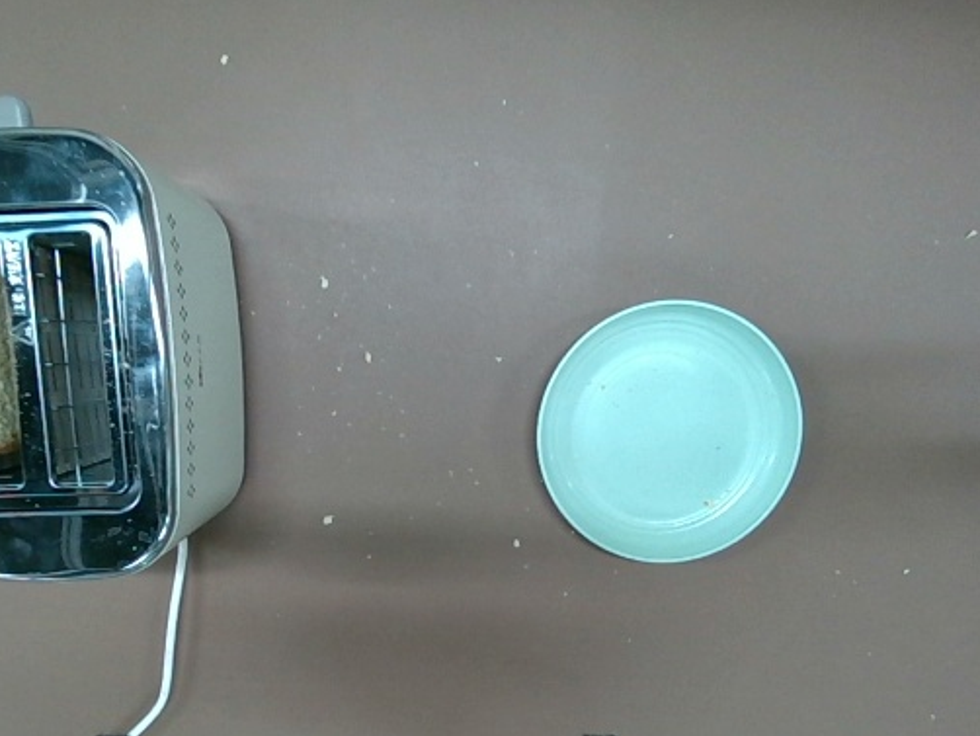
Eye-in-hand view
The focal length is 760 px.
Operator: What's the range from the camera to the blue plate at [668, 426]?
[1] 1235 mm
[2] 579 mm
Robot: [2] 579 mm
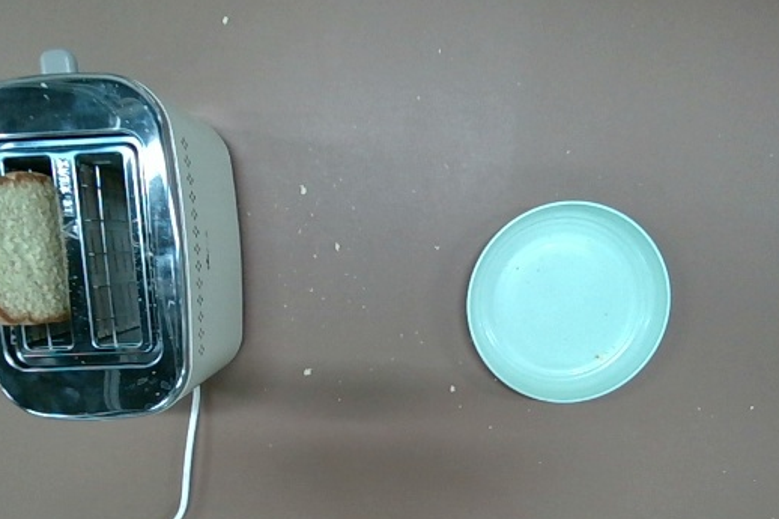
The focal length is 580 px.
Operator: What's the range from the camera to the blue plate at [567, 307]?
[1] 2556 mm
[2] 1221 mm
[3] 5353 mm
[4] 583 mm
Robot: [4] 583 mm
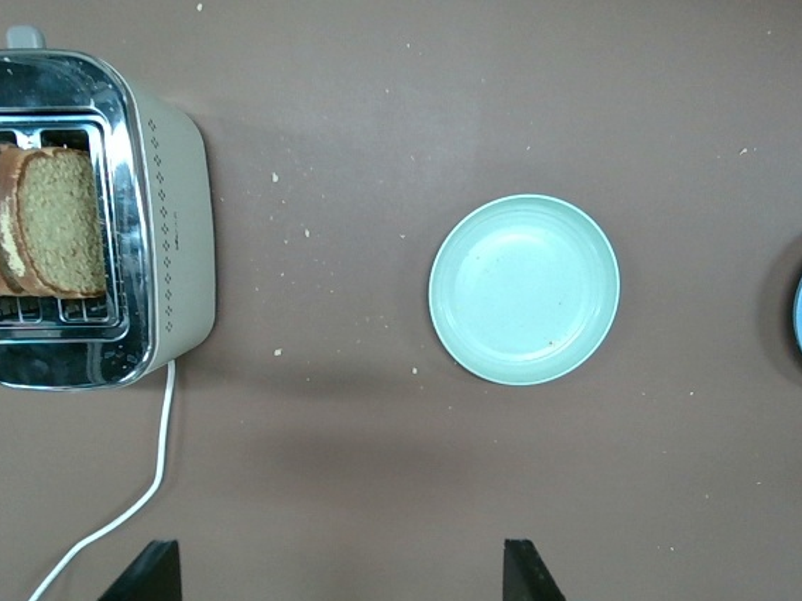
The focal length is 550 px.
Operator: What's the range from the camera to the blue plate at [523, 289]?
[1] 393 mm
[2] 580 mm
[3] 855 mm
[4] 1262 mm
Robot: [2] 580 mm
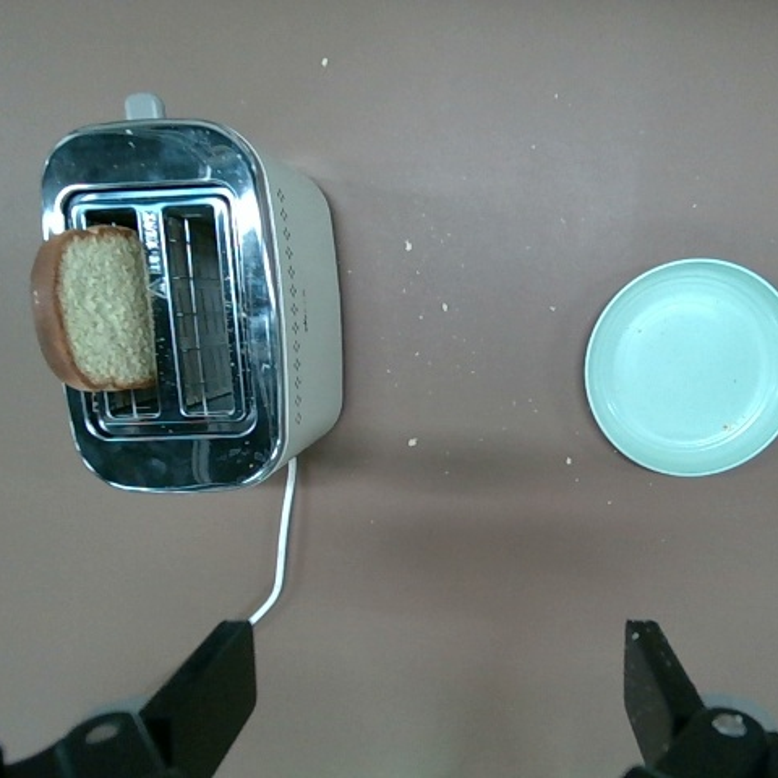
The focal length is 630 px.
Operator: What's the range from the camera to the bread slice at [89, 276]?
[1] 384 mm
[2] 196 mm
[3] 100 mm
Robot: [1] 384 mm
